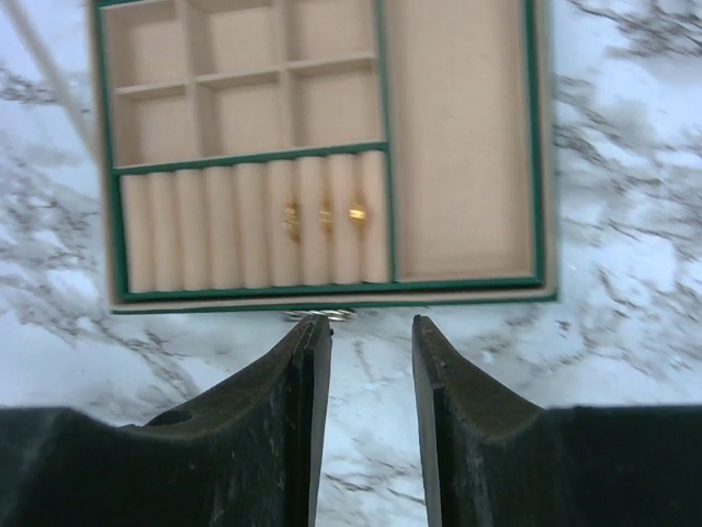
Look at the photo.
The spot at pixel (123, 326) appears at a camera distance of 329 mm.
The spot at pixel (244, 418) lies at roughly 72 mm from the camera.
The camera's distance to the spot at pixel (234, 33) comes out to 253 mm.
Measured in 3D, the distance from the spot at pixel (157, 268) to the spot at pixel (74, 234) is 118 mm.
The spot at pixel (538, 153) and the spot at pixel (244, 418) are 180 mm apart.
